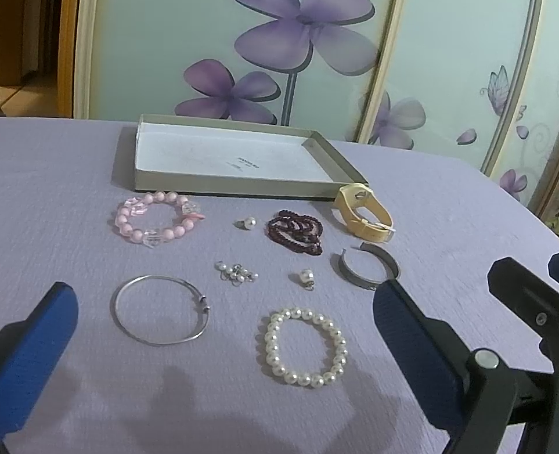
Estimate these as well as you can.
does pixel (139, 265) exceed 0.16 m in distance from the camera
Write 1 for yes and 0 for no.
1
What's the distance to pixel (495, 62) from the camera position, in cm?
Approx. 113 cm
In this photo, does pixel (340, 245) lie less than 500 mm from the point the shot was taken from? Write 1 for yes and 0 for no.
1
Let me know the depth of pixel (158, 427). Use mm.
Approx. 176 mm
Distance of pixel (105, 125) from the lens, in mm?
Approx. 487 mm
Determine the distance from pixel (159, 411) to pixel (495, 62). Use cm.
Approx. 153 cm
